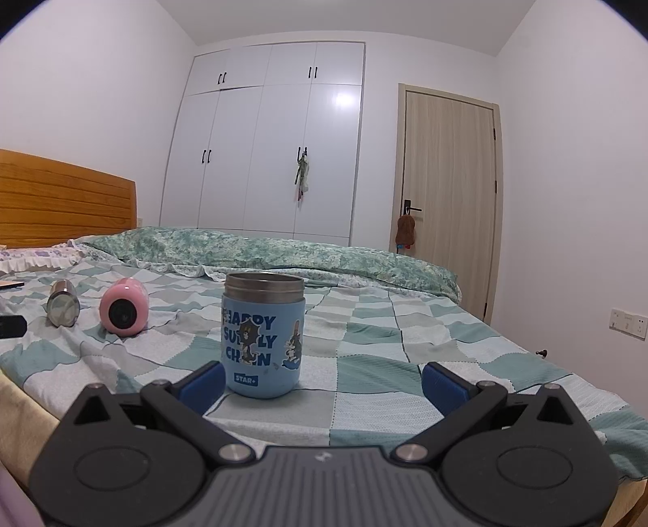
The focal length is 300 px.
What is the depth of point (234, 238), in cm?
130.0
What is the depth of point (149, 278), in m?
0.88
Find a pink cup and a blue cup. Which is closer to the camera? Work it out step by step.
Pink cup: pixel (124, 303), depth: about 36.5 cm
Blue cup: pixel (264, 306), depth: about 25.6 cm
Depths: 25.6 < 36.5
Closer to the camera: blue cup
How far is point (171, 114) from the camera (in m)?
2.20
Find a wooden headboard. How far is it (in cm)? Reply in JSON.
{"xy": [75, 209], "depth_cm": 132.8}
